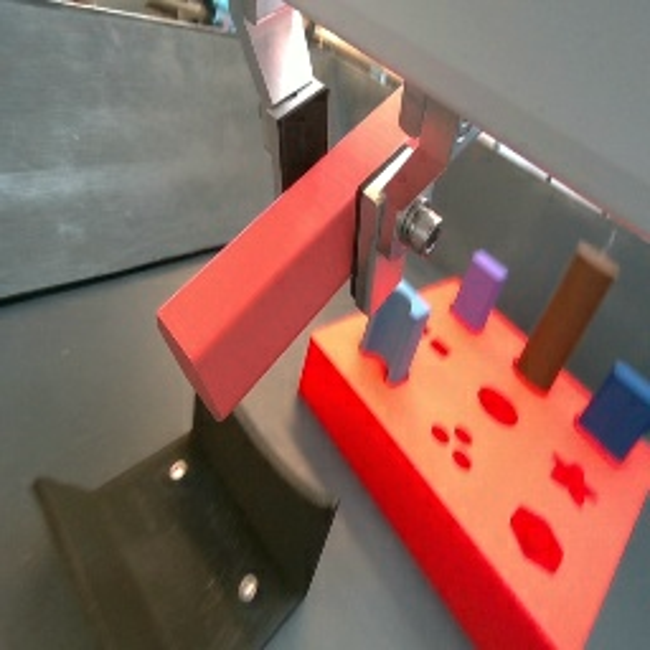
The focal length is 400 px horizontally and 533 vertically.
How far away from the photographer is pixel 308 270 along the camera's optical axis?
117 millimetres

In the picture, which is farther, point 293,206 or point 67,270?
point 67,270

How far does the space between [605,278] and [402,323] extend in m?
0.166

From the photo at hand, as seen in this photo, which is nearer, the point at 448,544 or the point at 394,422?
the point at 448,544

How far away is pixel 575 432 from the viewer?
341 millimetres

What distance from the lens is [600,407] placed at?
13.09 inches

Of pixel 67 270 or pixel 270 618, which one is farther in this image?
pixel 67 270

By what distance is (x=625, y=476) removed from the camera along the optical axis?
0.322m

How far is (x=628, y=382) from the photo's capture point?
0.316 m

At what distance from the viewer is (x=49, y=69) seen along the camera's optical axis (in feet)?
1.211

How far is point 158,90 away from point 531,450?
18.06 inches

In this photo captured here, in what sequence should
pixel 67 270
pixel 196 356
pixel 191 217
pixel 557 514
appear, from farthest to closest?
pixel 191 217
pixel 67 270
pixel 557 514
pixel 196 356

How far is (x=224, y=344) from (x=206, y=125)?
0.427 m

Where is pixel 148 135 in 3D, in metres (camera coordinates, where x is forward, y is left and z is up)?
(0.423, 0.182, 0.153)

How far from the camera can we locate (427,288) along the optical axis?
552 mm

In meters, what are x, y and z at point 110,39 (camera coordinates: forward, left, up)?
(0.412, 0.218, 0.225)

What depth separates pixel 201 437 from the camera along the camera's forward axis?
0.929ft

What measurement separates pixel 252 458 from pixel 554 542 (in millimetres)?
204

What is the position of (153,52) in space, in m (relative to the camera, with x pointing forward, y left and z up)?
(0.443, 0.185, 0.231)

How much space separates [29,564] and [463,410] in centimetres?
29.9

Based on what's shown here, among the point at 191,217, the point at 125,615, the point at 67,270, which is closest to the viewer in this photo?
the point at 125,615

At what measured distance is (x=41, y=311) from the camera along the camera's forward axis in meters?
0.333

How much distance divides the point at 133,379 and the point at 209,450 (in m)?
0.086
